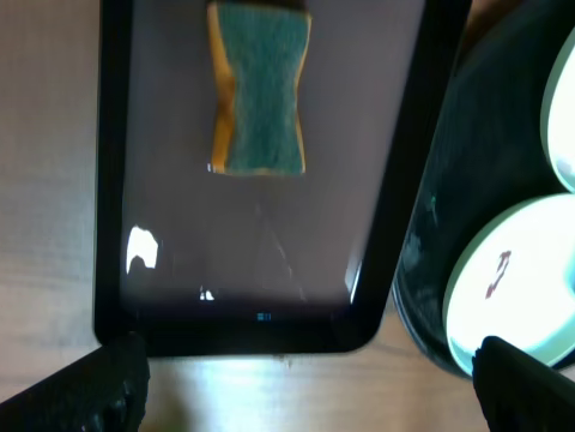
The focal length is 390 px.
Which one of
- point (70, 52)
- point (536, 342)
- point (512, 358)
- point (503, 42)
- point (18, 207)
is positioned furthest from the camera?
point (536, 342)

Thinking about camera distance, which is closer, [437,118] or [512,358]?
[512,358]

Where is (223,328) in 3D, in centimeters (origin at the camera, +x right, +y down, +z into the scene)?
(-4.6, 8.1, 28.4)

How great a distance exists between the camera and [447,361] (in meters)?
0.345

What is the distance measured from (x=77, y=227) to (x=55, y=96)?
0.077 m

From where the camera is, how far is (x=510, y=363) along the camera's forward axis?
3.01 inches

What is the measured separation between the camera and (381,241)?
0.921ft

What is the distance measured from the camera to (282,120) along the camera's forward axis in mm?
221

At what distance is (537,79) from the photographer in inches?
11.00

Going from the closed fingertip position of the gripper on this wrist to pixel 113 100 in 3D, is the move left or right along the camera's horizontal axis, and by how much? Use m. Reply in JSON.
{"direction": "left", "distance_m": 0.097}

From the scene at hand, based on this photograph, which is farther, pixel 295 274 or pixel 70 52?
pixel 295 274

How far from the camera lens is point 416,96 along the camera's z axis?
0.252 meters

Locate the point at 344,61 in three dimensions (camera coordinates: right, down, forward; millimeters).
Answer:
(37, -98, 246)

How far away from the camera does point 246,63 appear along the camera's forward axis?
206 mm

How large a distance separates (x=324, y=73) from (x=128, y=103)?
11.8 centimetres

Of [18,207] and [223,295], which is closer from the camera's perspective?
[18,207]

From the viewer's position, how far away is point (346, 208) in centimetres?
28.2

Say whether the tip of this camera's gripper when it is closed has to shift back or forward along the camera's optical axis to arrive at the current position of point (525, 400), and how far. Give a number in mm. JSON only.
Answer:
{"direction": "back", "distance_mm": 24}

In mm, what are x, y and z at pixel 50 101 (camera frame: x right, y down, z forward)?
(-130, -63, 221)

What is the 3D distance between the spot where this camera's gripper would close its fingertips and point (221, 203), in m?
0.177

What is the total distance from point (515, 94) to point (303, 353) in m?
0.246

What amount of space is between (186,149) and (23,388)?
0.660 ft

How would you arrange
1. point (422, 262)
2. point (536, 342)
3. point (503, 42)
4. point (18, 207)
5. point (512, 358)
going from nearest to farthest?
point (512, 358) < point (18, 207) < point (503, 42) < point (422, 262) < point (536, 342)

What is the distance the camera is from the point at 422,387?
0.369 m

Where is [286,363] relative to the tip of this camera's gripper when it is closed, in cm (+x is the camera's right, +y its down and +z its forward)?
(-0.5, 8.7, 22.6)

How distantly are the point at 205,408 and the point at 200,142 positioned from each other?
21.5 centimetres

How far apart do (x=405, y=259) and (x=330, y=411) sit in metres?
0.159
